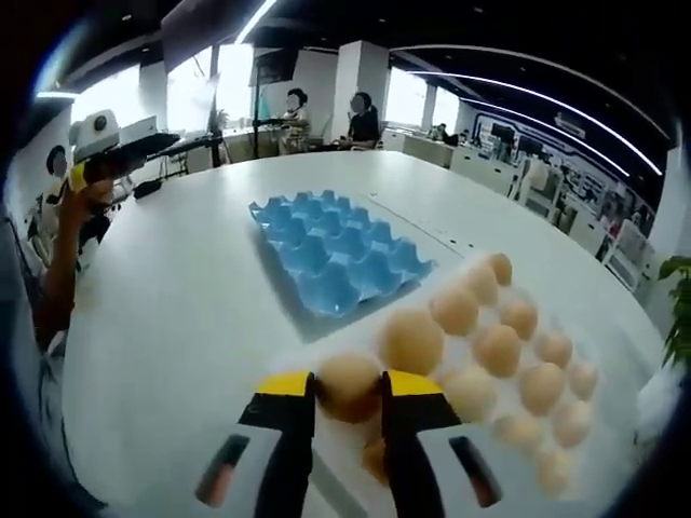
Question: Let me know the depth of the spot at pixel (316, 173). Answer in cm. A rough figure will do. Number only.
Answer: 56

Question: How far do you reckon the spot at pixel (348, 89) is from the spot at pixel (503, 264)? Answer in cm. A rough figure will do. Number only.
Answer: 443

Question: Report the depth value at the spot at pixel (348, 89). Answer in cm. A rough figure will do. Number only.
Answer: 320

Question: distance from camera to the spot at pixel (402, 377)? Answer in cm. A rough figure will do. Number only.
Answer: 10

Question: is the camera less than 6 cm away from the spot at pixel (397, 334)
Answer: no

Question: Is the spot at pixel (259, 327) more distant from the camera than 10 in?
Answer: no

